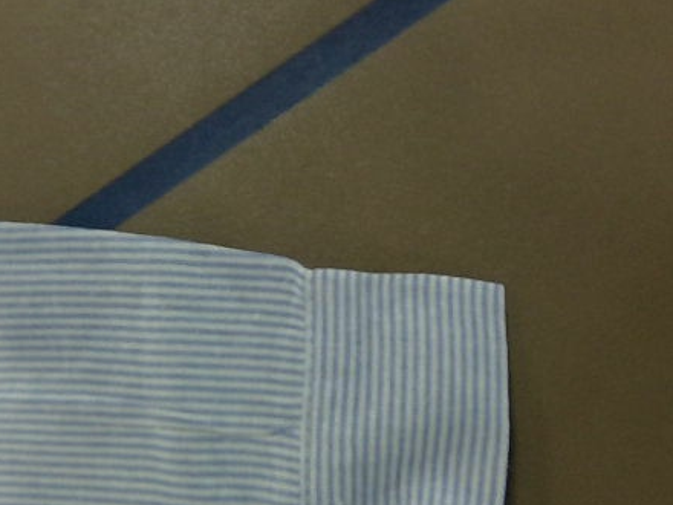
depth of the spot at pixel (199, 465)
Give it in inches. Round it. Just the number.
6
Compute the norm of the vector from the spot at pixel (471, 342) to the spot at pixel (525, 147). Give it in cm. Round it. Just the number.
5
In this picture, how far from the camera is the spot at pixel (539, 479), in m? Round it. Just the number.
0.16
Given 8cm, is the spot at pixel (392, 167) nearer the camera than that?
nope
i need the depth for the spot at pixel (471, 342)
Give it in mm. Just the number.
156
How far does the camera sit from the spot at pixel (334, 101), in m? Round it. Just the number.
0.17
